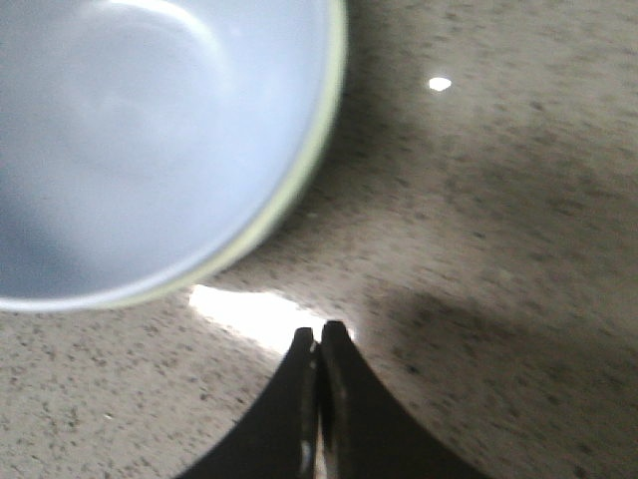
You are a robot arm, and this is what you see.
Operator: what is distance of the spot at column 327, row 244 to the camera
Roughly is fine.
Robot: ~7in
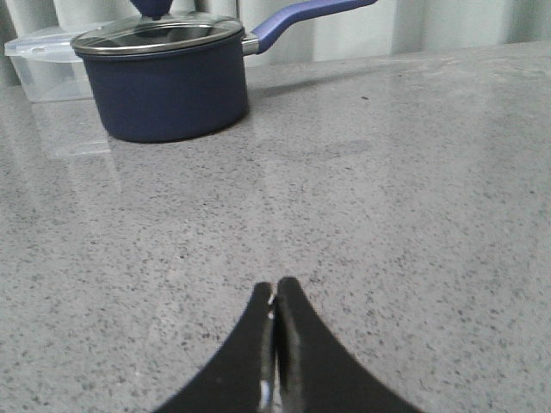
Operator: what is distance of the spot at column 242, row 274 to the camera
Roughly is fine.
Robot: ~9in
